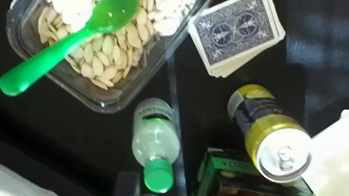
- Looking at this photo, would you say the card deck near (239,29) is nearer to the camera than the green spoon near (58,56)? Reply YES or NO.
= NO.
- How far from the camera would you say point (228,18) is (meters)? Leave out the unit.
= 0.513
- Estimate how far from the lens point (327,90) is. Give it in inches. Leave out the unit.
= 22.0
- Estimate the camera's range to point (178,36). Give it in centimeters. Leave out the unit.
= 46.1
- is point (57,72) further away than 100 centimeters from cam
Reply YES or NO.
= NO.
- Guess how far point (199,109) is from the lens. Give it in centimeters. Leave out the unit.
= 55.3
